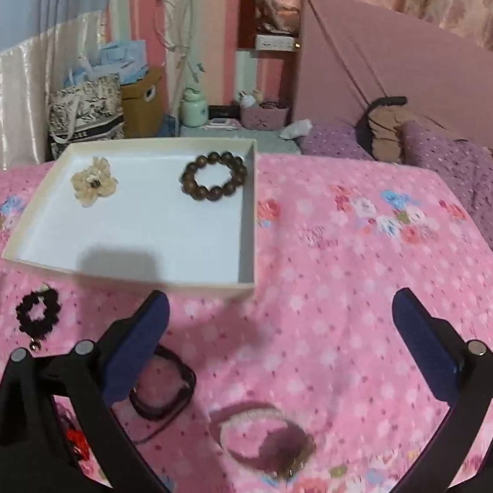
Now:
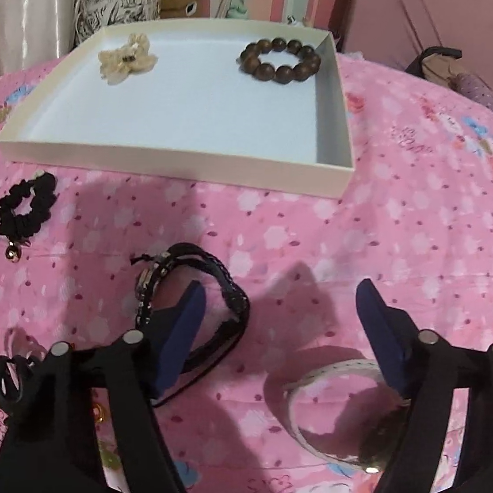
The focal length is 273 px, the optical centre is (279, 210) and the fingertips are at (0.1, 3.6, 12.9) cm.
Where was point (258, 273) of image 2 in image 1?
[200, 357]
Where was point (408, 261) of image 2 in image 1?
[308, 341]
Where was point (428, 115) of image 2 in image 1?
[341, 206]
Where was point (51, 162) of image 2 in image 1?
[50, 278]
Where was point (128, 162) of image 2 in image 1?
[107, 284]
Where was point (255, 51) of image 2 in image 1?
[193, 170]
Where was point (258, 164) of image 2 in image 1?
[191, 287]
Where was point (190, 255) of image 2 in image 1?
[156, 349]
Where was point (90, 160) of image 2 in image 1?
[79, 279]
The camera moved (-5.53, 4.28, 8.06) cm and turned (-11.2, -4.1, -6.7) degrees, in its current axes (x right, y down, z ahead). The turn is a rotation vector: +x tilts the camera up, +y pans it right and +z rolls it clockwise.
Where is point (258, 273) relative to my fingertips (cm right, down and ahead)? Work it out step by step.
In image 1: (200, 357)
Lens distortion: too large to triangulate
Depth ≈ 15.7 cm
Right of the camera = (x - centre x) × depth / focal length = (258 - 279) × 15.7 / 273 = -1.2 cm
Down from the camera = (y - centre y) × depth / focal length = (273 - 210) × 15.7 / 273 = 3.6 cm
Offset = (right, down, depth) - fingertips = (-1.2, 3.6, 15.7) - (0.1, 3.6, 12.9) = (-1.3, 0.0, 2.8) cm
Between the fingers? no
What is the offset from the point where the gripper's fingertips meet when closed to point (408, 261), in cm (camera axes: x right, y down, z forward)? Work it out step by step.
In image 1: (308, 341)
Lens distortion: too large to triangulate
Depth ≈ 16.7 cm
Right of the camera ≈ 8.7 cm
Down from the camera ≈ 3.5 cm
Offset = (right, down, depth) - fingertips = (8.7, 3.5, 16.7) - (0.1, 3.6, 12.9) = (8.6, -0.1, 3.8) cm
Between the fingers? no
